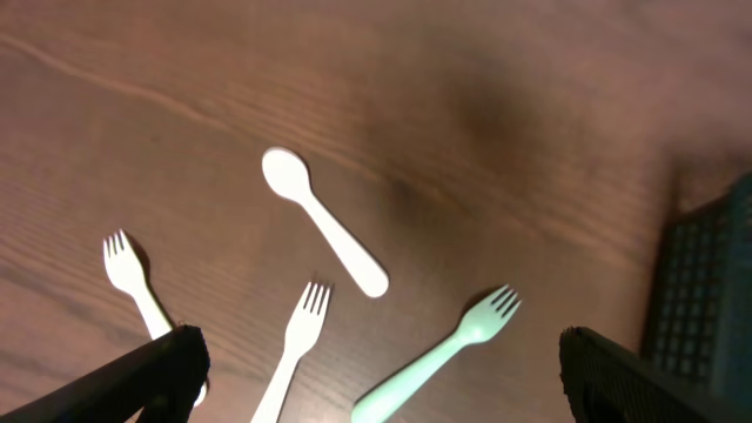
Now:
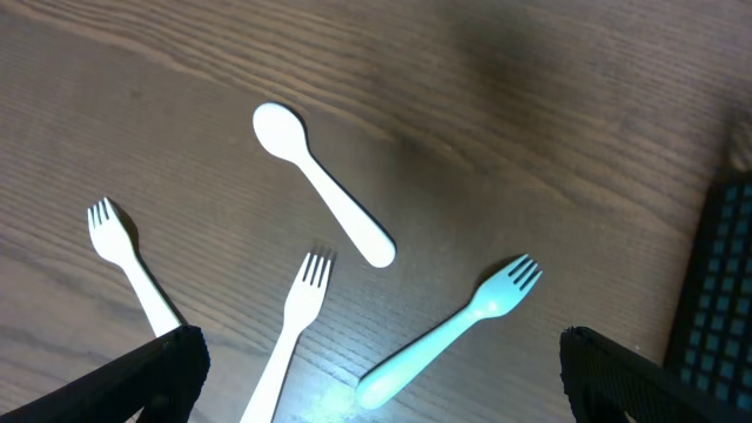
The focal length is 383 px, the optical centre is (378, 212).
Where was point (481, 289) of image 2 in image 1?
[466, 317]
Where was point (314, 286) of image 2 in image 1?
[313, 313]
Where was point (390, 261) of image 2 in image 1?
[384, 291]
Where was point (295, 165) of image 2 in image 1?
[299, 203]
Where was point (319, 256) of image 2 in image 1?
[318, 286]
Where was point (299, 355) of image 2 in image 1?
[297, 381]
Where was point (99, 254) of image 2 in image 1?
[112, 283]
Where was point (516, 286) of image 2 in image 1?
[498, 313]
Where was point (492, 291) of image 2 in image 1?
[477, 319]
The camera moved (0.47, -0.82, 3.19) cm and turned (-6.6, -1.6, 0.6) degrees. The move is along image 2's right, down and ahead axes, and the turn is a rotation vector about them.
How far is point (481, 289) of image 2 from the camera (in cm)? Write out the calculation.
Match in image 1: (466, 317)
Lens distortion: small
With the camera's turn undone = (466, 317) rotated by (6.6, 1.6, -0.6) degrees = (476, 270)
Shift in y = 270 - 289 = -19 px
Pixels from centre = 270 - 212 = 58 px
Depth = (focal length * move down - pixels from centre * move ahead) / shift = (383 * (-0.82) - 58 * 3.19) / (-19) = (-314.06 - 185.02) / (-19) = -499.08 / (-19) = 26.3 cm
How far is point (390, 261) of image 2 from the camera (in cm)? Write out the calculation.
Match in image 1: (384, 291)
Lens distortion: small
With the camera's turn undone = (384, 291) rotated by (6.6, 1.6, -0.6) degrees = (395, 246)
Shift in y = 246 - 261 = -15 px
Pixels from centre = 246 - 212 = 34 px
Depth = (focal length * move down - pixels from centre * move ahead) / shift = (383 * (-0.82) - 34 * 3.19) / (-15) = (-314.06 - 108.46) / (-15) = -422.52 / (-15) = 28.2 cm
